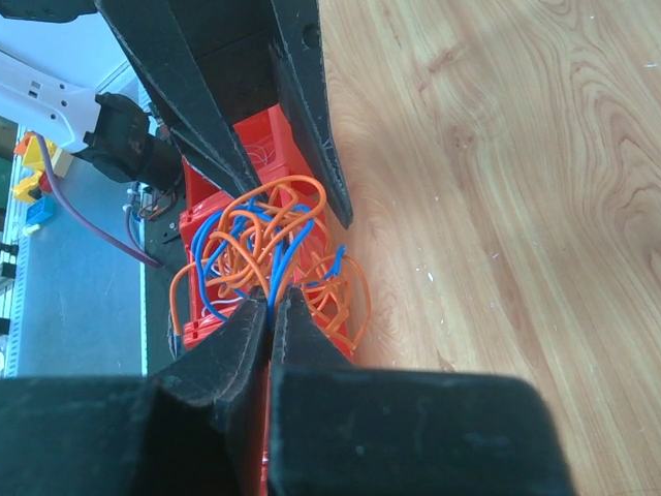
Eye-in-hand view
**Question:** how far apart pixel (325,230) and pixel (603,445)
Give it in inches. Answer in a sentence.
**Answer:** The actual distance between pixel (325,230) and pixel (603,445) is close to 10.5 inches.

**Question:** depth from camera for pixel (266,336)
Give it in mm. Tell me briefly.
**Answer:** Pixel (266,336) appears at a camera distance of 107 millimetres.

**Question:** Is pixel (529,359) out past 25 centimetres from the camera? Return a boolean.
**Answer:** True

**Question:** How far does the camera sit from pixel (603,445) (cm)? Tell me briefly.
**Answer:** The distance from the camera to pixel (603,445) is 29.9 centimetres.

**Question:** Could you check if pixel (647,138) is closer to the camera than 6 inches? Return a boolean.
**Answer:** False

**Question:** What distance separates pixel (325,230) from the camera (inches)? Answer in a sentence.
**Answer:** Seen from the camera, pixel (325,230) lies at a depth of 17.2 inches.

